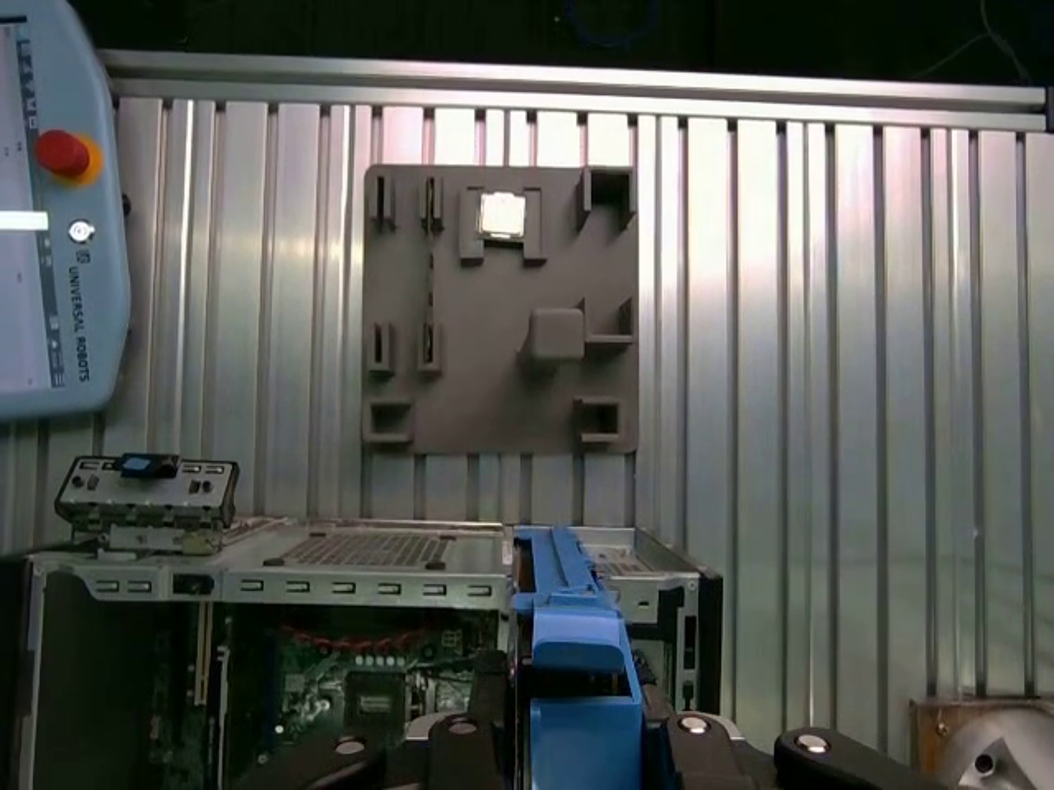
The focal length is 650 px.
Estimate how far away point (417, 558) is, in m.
0.35
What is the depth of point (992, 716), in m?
0.48
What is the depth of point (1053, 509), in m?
0.51
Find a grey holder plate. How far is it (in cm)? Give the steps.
Location: (499, 313)
Edges: (500, 168), (500, 451)
Span in pixels = 451 − 168 = 283 px
Real span ≈ 21.3 cm
Distance = focal length × real span / span in pixels = 650 × 21.3 / 283 = 48.9 cm
